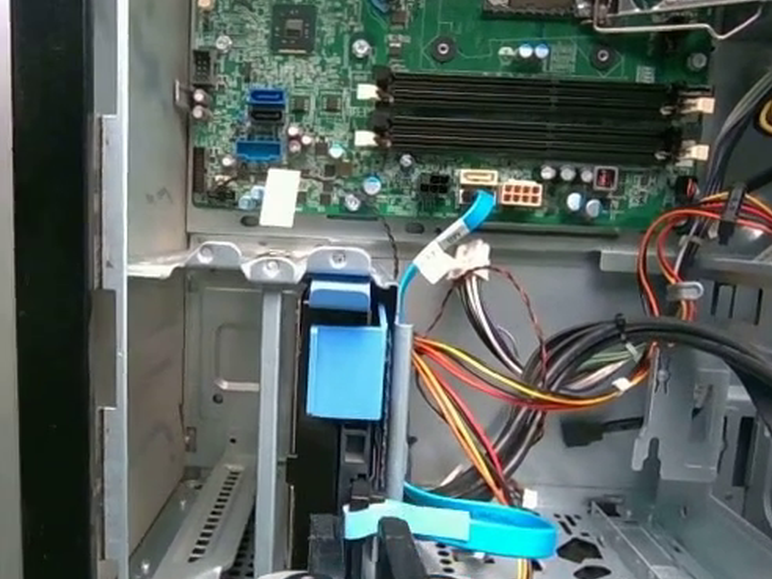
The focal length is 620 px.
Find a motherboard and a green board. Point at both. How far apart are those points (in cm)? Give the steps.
Motherboard: pixel (408, 66), depth ≈ 29.4 cm
Green board: pixel (317, 69), depth ≈ 29.6 cm
Gap in the image plane ≈ 4.3 cm
Depth gap = 29.6 - 29.4 = 0.2 cm
Straight-line distance = √(gap in the image plane² + depth gap²) = √(4.3² + 0.2²) = 4.3 cm
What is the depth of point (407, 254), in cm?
31.9
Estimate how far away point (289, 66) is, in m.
0.297
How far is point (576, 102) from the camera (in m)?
0.288
